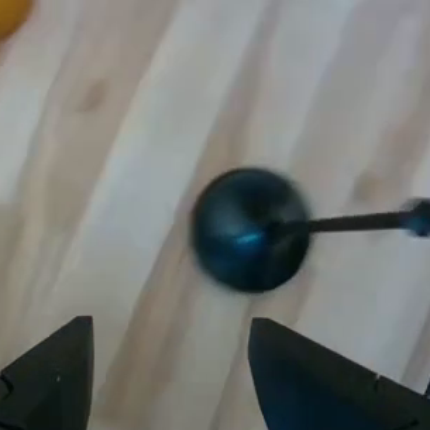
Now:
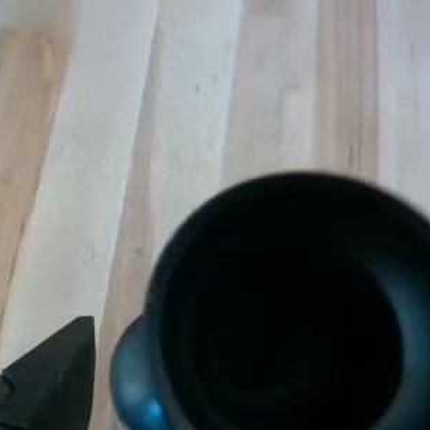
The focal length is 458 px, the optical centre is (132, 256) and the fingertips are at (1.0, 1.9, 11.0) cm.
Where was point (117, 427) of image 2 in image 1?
[186, 255]
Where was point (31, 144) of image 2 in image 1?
out of view
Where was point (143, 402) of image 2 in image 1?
[237, 233]
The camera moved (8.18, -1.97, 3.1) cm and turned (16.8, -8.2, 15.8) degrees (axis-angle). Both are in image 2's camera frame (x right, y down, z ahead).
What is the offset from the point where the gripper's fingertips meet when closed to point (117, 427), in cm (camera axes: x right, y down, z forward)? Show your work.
In image 1: (186, 255)
Lens distortion: small
Corrected for the turn = (186, 255) rotated by (-16.8, 8.2, -15.8) degrees = (274, 368)
Parallax in x = 274 - 117 = 157 px
Pixels from centre = 274 - 132 = 142 px
Depth = (focal length * move right - pixels from centre * move ahead) / parallax = (458 * 8.18 - 142 * 3.1) / 157 = (3746.44 - 440.2) / 157 = 3306.24 / 157 = 21.1 cm
Right of the camera = (x - centre x) * depth / focal length = (117 - 132) * 21.1 / 458 = -0.7 cm
Down from the camera = (y - centre y) * depth / focal length = (427 - 256) * 21.1 / 458 = 7.9 cm
From the fingertips = (right, down, depth) - fingertips = (-0.7, 7.9, 21.1) - (1.0, 1.9, 11.0) = (-1.7, 6.0, 10.1) cm
Between the fingers? no
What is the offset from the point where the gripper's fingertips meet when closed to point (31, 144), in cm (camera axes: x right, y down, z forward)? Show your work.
In image 1: out of view, so can't triangulate
Estimated depth: about 24.6 cm
Right of the camera = (x - centre x) * depth / focal length = (31 - 132) * 24.6 / 458 = -5.4 cm
Down from the camera = (y - centre y) * depth / focal length = (144 - 256) * 24.6 / 458 = -6.0 cm
From the fingertips = (right, down, depth) - fingertips = (-5.4, -6.0, 24.6) - (1.0, 1.9, 11.0) = (-6.4, -7.9, 13.6) cm
Between the fingers? no
